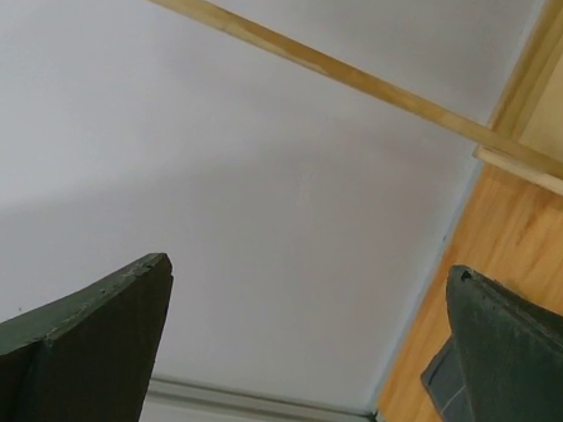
how far is it the surface at [183, 234] to the surface at [88, 382]
Roughly is fine.
60 cm

What's the distance between the surface at [500, 78] and the surface at [190, 176]? Roughly is fine.
48 cm

Looking at this photo, what's the depth of the surface at [294, 91]? Roughly is fine.
66 cm

Estimate the extra distance from the camera to the surface at [294, 340] compared with the surface at [88, 382]. Roughly is fine.
67 cm

Taking depth into account, what's the distance between the surface at [294, 91] and the surface at [369, 171]? Roughly is fine.
16 cm

